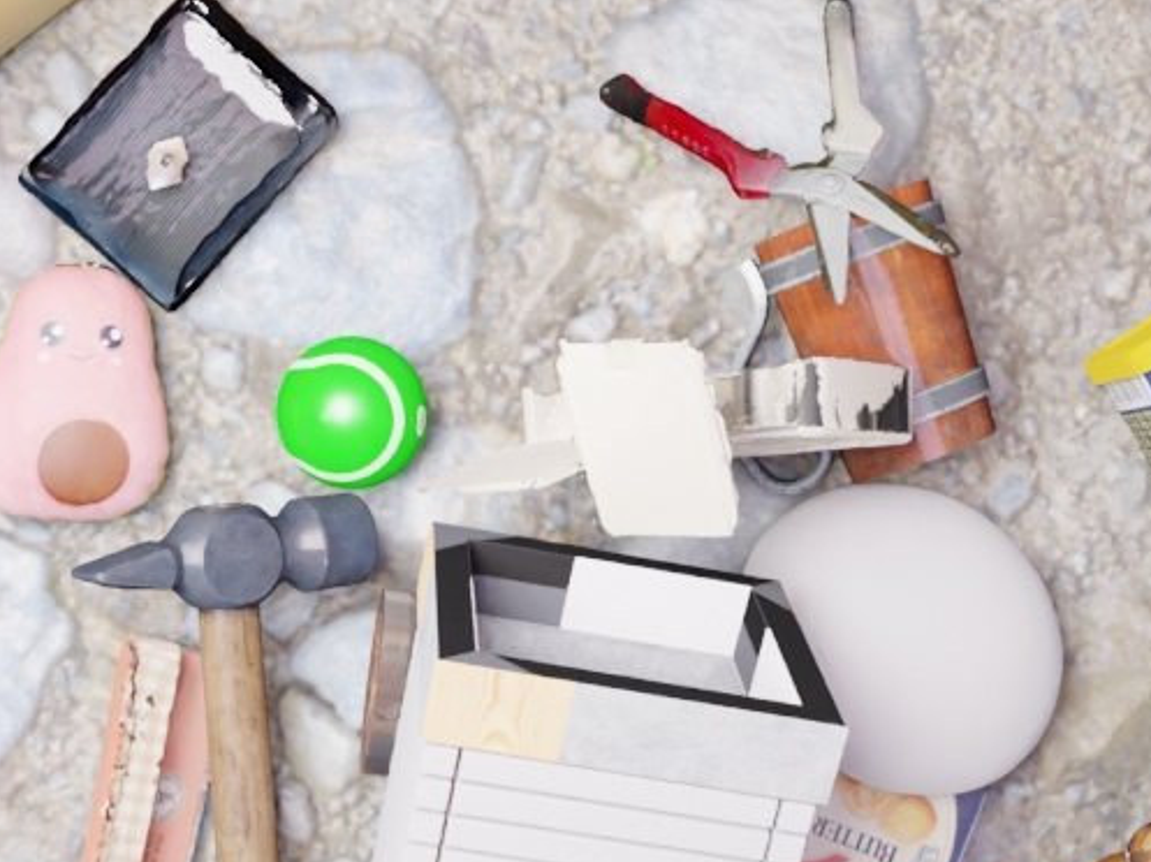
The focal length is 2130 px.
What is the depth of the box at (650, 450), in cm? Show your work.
Opposite edges: (503, 447), (905, 444)
Actual size ≈ 16.1 cm
Apparent size = √((905 - 503)² + (447 - 444)²) = 402 px
Depth = focal length · actual size / apparent size = 2130 · 16.1 / 402 = 85.3 cm
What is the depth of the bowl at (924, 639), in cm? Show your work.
Opposite edges: (850, 485), (994, 782)
Actual size ≈ 14.2 cm
Apparent size = √((994 - 850)² + (782 - 485)²) = 330 px
Depth = focal length · actual size / apparent size = 2130 · 14.2 / 330 = 91.7 cm
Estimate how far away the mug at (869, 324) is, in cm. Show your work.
Opposite edges: (867, 225), (867, 481)
Actual size ≈ 11.2 cm
Apparent size = 481 - 225 = 256 px
Depth = focal length · actual size / apparent size = 2130 · 11.2 / 256 = 93.2 cm
